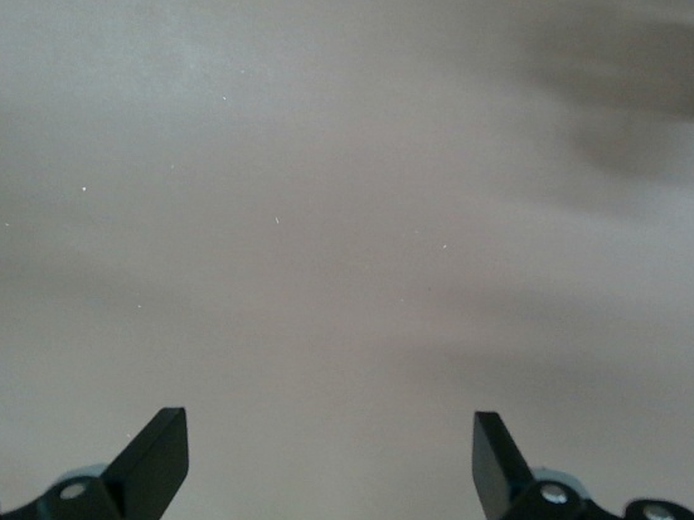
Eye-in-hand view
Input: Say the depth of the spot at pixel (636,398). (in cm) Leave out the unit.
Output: 57.8
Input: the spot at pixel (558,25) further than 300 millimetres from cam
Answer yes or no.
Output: yes
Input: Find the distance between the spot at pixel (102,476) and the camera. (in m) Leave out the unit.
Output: 0.116
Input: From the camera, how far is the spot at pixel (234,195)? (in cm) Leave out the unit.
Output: 55.3
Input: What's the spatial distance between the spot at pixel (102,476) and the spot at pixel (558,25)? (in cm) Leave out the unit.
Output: 55.6
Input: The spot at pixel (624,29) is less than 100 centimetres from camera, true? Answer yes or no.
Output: yes
